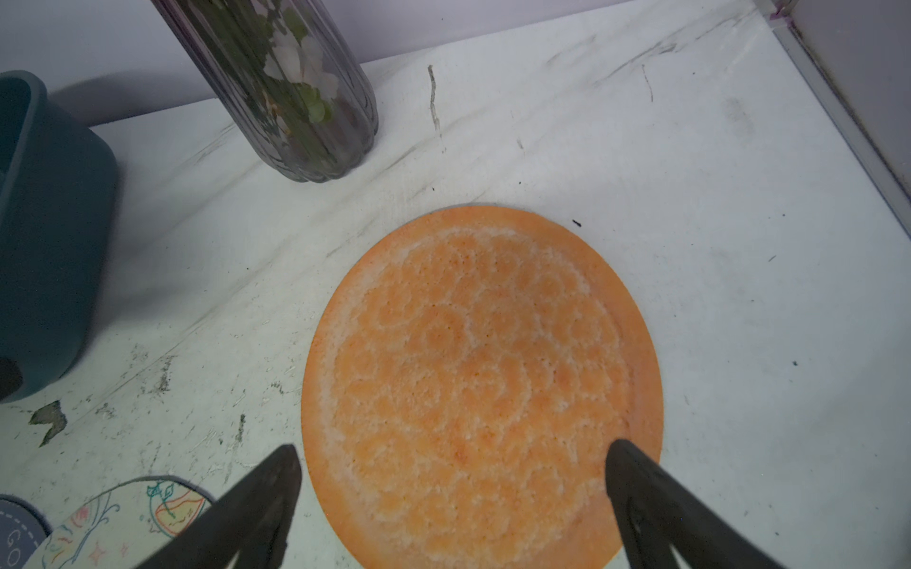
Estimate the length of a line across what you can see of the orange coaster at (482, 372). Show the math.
True size: about 22.0 cm
Opposite edges: (302, 387), (661, 387)
Size in the image = 661 - 302 = 359 px
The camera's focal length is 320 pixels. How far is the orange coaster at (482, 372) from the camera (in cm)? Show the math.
Distance = focal length * true size / size in the image = 320 * 22.0 / 359 = 19.6 cm
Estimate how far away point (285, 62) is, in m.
0.20
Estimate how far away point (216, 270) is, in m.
0.26
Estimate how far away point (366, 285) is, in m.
0.23
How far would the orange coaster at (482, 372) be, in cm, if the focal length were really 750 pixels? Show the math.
Distance = focal length * true size / size in the image = 750 * 22.0 / 359 = 46.0 cm
